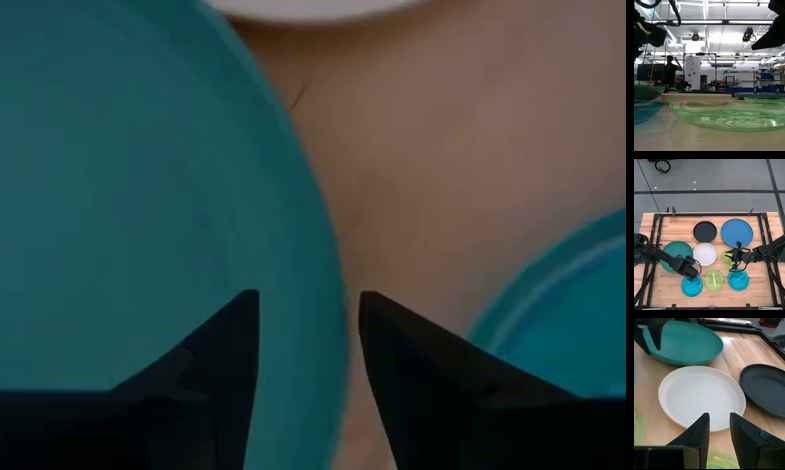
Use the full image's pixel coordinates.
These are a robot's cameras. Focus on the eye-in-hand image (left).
* **straight-line distance the small cyan plate at (587, 300) to the surface at (386, 156):** 7.7 cm.
* **the small cyan plate at (587, 300) depth (from camera):** 13.8 cm.
* **the surface at (90, 139) z distance from camera:** 12.7 cm.
* **the surface at (313, 394) distance to camera:** 14.3 cm.
* **measured distance the surface at (86, 345) to the surface at (622, 272):** 17.5 cm.
